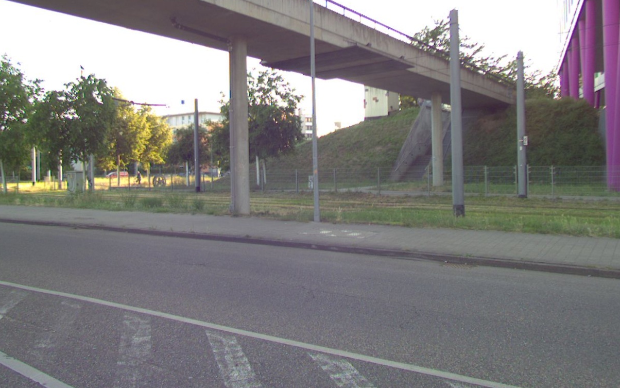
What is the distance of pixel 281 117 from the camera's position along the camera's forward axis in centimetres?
3383

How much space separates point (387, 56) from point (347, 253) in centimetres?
1330

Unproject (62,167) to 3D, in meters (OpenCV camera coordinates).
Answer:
(-11.39, -1.18, 22.53)

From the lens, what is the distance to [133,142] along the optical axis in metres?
52.8

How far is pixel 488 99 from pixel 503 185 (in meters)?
7.40

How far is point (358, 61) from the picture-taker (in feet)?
71.5

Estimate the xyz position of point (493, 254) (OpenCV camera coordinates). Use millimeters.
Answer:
(3143, 995, 9415)

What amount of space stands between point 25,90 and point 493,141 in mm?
30542

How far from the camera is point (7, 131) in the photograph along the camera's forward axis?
1095 inches

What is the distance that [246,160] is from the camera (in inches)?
676

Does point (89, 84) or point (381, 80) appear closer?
point (89, 84)

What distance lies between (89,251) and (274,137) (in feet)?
79.8

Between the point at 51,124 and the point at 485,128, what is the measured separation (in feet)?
96.9

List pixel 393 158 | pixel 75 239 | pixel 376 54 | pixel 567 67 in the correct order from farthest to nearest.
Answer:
pixel 567 67
pixel 393 158
pixel 376 54
pixel 75 239

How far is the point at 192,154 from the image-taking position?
3919 cm

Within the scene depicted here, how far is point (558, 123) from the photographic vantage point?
35.6 m

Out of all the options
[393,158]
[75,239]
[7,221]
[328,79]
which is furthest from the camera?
[393,158]

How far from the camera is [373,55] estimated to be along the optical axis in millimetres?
20810

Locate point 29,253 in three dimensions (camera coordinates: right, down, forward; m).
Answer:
(-5.54, 1.15, 9.65)

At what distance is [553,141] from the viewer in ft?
112

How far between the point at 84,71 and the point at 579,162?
96.1 feet

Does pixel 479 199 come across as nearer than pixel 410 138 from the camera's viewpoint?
Yes
